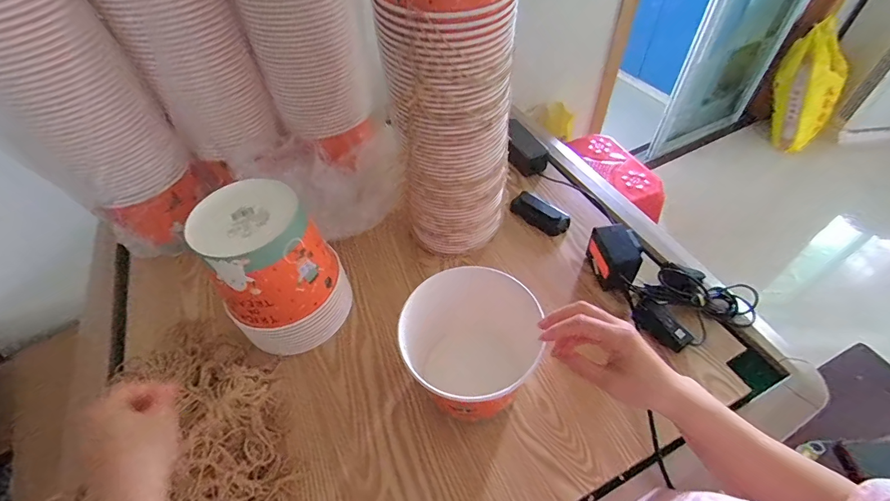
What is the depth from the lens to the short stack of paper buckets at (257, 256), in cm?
54.6
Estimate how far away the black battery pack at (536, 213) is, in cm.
71.2
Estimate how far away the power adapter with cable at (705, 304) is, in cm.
57.4
